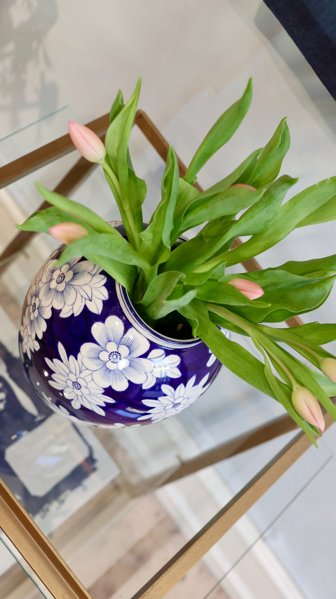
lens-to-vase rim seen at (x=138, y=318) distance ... 19.4 inches
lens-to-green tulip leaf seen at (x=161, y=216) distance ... 17.7 inches
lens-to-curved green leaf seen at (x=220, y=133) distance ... 17.7 inches
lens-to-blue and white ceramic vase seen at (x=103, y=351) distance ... 20.0 inches
